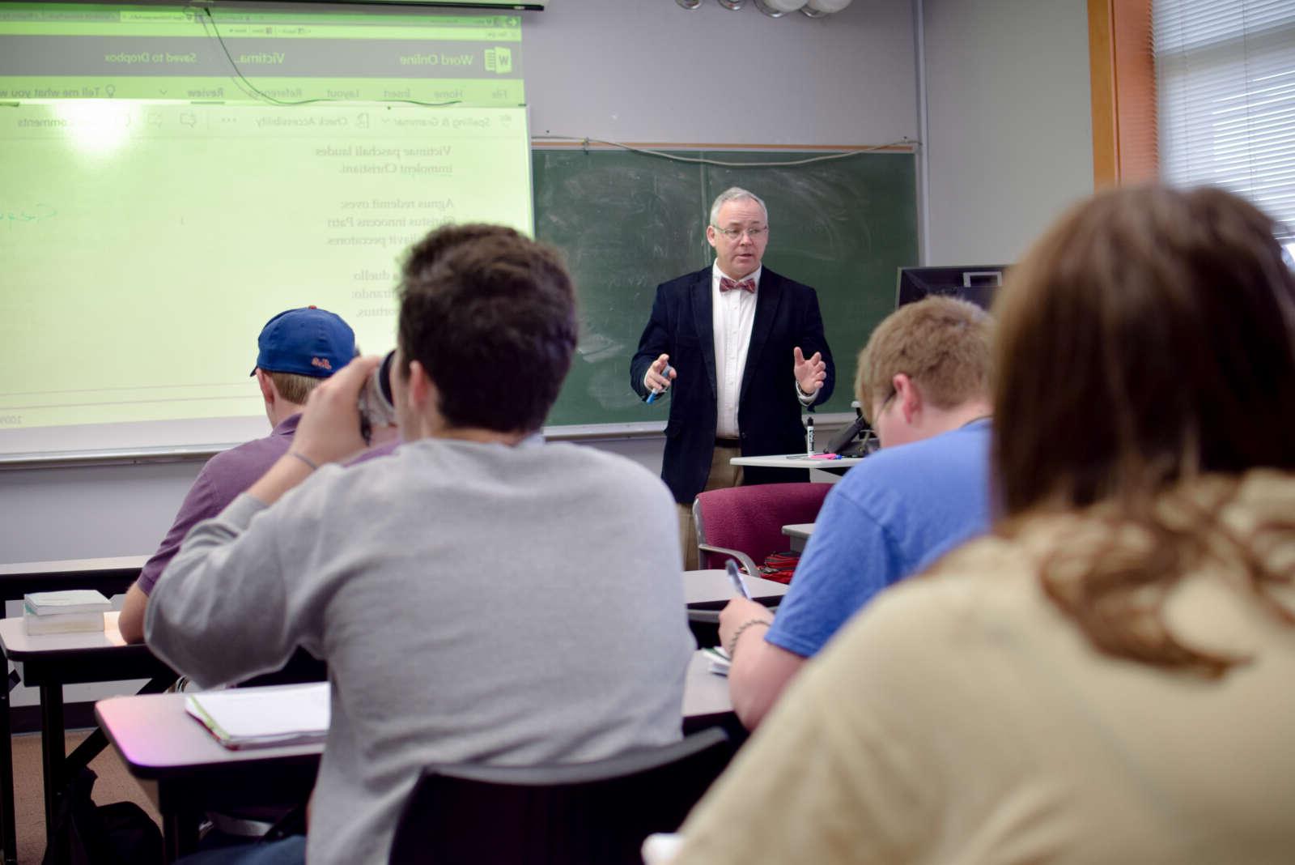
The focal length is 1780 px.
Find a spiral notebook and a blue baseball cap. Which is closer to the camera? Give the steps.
Spiral notebook: pixel (263, 715), depth ≈ 324.3 cm
Blue baseball cap: pixel (304, 343), depth ≈ 407.6 cm
Depths: 324.3 < 407.6
Answer: spiral notebook
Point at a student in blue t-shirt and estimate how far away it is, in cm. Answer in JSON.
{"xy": [884, 491], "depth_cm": 317.9}
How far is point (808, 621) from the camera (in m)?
3.177
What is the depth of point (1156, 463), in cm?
221.0
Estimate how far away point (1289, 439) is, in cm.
224.3
